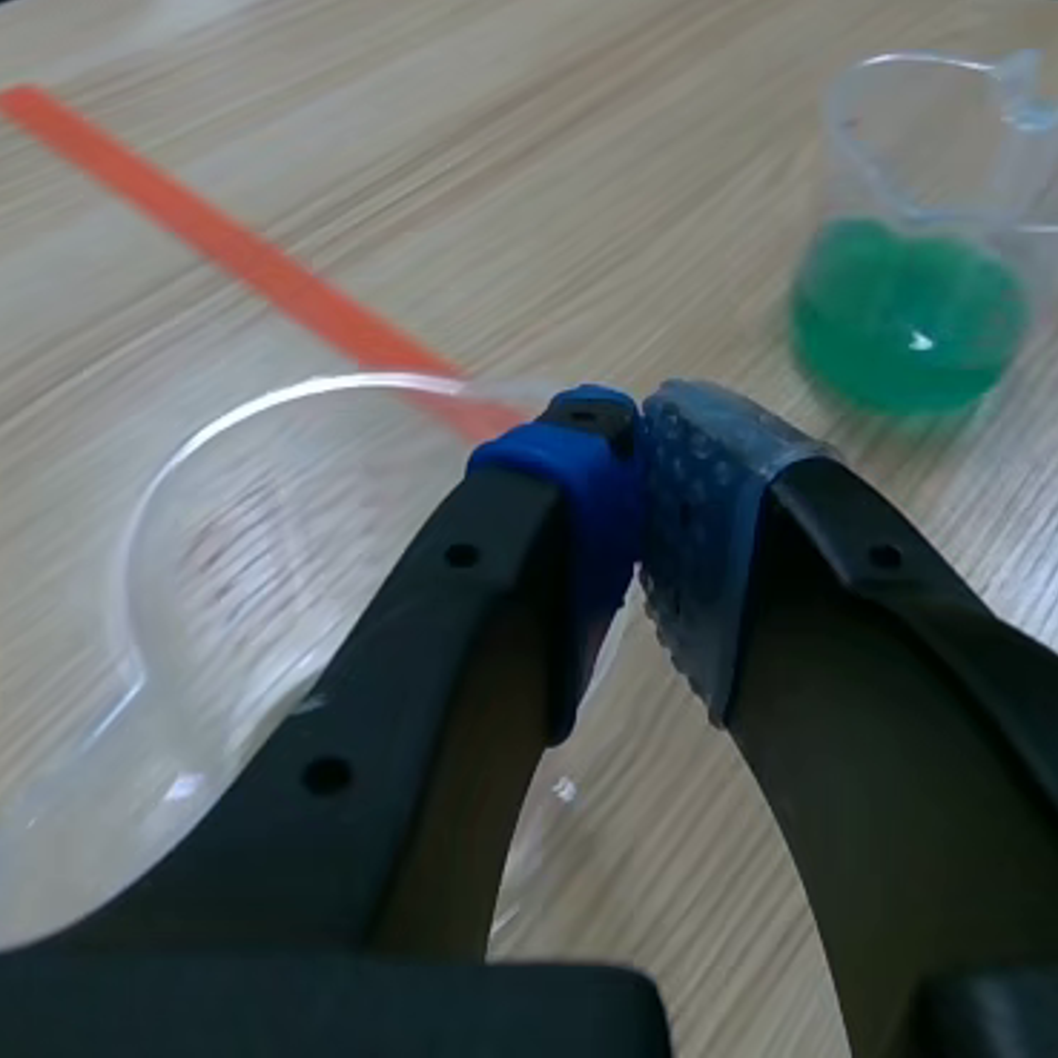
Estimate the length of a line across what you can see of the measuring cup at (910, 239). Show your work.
Real size ≈ 12.4 cm
Endpoints: (809, 369), (1037, 78)
Size in pixels = sqrt((1037 - 809)^2 + (369 - 78)^2) = 370 px
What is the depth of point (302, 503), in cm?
27.2
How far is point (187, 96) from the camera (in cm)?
46.3
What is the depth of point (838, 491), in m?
0.100
